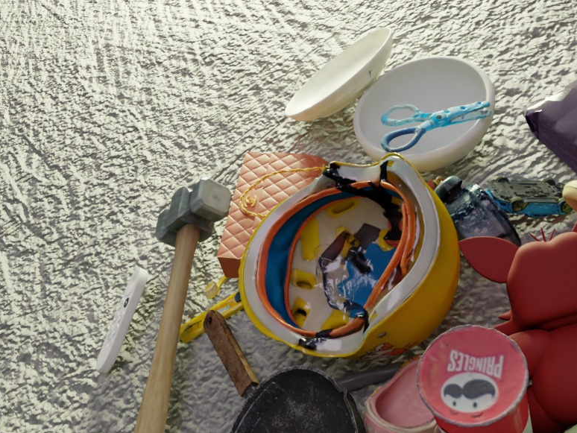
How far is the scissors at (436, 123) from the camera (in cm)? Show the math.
Opposite edges: (380, 120), (491, 115)
True span across the view ≈ 13.0 cm
Span in pixels = √((491 - 380)² + (120 - 115)²) = 111 px
Focal length ≈ 680 px
Depth = focal length × true span / span in pixels = 680 × 13.0 / 111 = 79.6 cm
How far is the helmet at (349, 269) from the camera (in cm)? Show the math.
Opposite edges: (240, 263), (459, 263)
True span across the view ≈ 23.2 cm
Span in pixels = 459 - 240 = 219 px
Depth = focal length × true span / span in pixels = 680 × 23.2 / 219 = 72.0 cm
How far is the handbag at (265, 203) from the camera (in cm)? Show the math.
Opposite edges: (320, 156), (224, 276)
True span across the view ≈ 19.0 cm
Span in pixels = √((320 - 224)² + (276 - 156)²) = 154 px
Depth = focal length × true span / span in pixels = 680 × 19.0 / 154 = 83.9 cm
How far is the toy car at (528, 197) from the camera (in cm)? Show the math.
Opposite edges: (486, 192), (562, 194)
True span across the view ≈ 8.4 cm
Span in pixels = √((562 - 486)² + (194 - 192)²) = 76 px
Depth = focal length × true span / span in pixels = 680 × 8.4 / 76 = 75.2 cm
